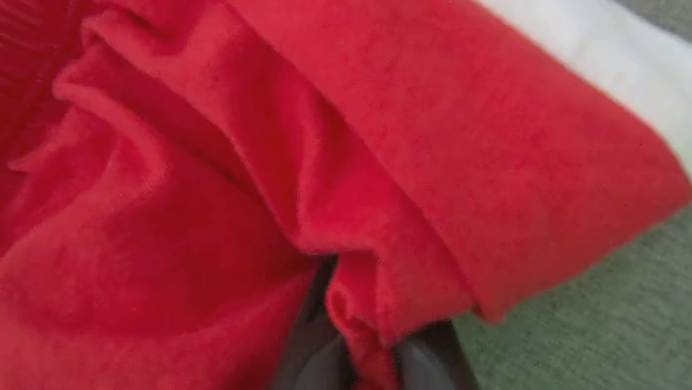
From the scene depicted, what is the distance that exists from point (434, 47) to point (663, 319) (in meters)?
0.078

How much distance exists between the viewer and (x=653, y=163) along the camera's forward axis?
3.35 inches

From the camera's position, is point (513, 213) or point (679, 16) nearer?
point (513, 213)

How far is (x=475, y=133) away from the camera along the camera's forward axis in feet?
0.260

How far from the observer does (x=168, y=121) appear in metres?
0.103

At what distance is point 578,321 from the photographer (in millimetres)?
106

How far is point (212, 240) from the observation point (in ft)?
0.322

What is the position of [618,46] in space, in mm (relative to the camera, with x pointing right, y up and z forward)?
(56, 31, 96)

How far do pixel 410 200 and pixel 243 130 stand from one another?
34mm

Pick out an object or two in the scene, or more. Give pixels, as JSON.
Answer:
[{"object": "white band", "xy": [583, 40]}]

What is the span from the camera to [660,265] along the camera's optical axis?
0.337 feet

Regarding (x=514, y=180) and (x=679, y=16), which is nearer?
(x=514, y=180)

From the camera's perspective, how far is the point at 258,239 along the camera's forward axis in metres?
0.100

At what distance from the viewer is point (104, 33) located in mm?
103

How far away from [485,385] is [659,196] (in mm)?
56

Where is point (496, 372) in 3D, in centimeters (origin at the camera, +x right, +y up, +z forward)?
(3.5, -4.1, 11.0)

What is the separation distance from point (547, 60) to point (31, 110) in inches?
4.38
